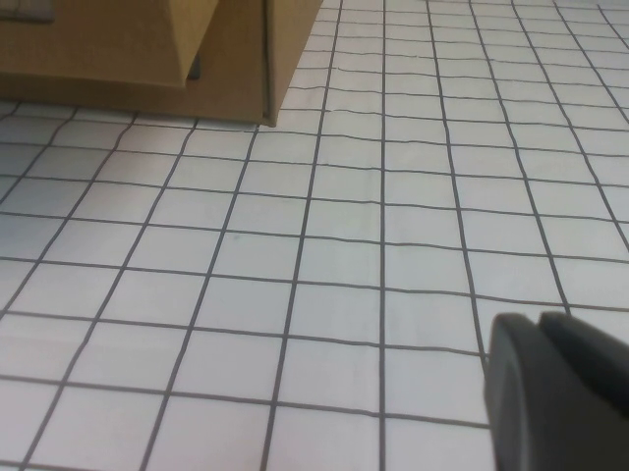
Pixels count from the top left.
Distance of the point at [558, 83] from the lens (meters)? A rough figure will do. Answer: Approximately 0.52 m.
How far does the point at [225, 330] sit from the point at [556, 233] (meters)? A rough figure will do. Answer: Approximately 0.21 m.
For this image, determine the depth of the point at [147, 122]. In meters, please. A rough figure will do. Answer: Approximately 0.46 m.
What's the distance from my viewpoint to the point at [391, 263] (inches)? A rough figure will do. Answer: Approximately 13 in.
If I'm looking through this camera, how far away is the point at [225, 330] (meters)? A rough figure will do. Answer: Approximately 0.30 m.
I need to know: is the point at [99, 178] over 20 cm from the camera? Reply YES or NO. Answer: YES.
